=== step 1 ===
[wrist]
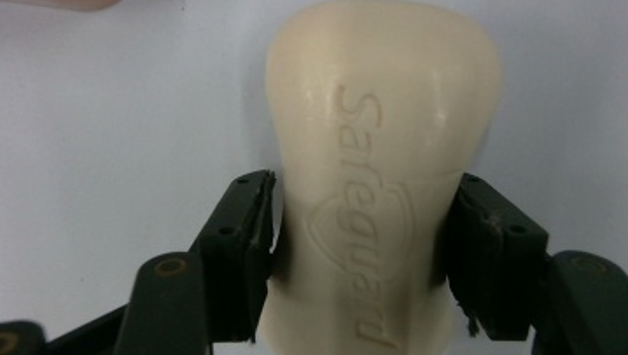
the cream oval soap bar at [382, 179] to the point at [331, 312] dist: 1.2 inches
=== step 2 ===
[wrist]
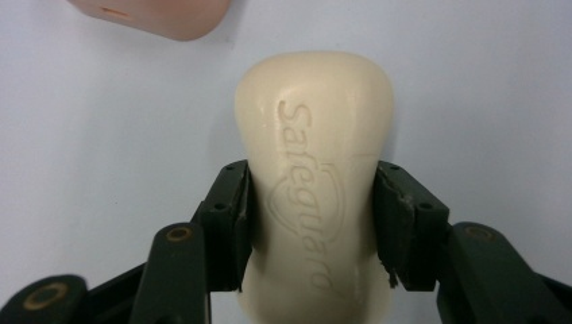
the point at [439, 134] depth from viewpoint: 4.9 inches
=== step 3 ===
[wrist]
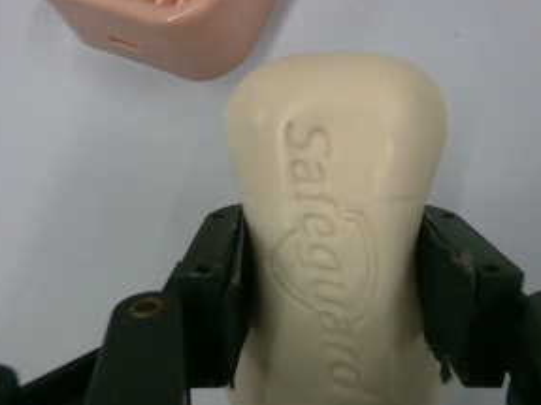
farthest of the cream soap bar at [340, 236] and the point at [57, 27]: The point at [57, 27]
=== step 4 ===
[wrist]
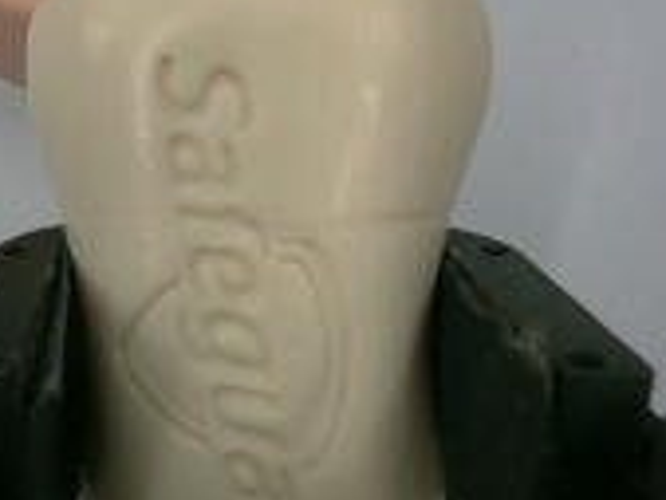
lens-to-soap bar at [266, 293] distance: 3.2 inches
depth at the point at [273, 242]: 3.2 inches
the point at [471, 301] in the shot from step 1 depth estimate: 2.9 inches
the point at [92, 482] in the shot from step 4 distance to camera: 3.4 inches
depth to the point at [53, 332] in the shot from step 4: 3.2 inches
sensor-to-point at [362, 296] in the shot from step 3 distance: 3.0 inches
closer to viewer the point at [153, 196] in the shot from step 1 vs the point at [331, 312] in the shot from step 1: The point at [331, 312] in the shot from step 1
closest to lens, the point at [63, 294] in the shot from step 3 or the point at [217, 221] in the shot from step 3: The point at [217, 221] in the shot from step 3
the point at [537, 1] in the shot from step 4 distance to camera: 7.5 inches
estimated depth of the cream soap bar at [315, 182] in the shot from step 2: 3.0 inches
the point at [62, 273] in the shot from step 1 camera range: 5.0 inches
